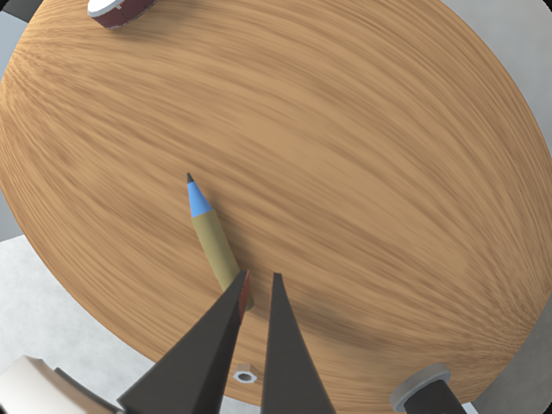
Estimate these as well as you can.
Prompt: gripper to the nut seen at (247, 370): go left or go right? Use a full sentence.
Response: Compared with the jaws, the nut seen at (247, 370) is off to the left.

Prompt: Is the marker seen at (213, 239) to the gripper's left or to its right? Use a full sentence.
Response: Relative to the gripper, the marker seen at (213, 239) is on the left.

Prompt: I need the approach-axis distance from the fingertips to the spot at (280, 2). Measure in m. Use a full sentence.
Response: The fingertips would draw even with the spot at (280, 2) after a forward move of 0.017 meters.

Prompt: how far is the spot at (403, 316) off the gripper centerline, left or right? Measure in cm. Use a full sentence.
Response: The horizontal offset in the image from the tool tip to the spot at (403, 316) is 12.0 centimeters right.

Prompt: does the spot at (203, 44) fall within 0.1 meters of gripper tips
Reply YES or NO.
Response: NO

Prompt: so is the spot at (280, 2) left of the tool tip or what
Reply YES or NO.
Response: NO

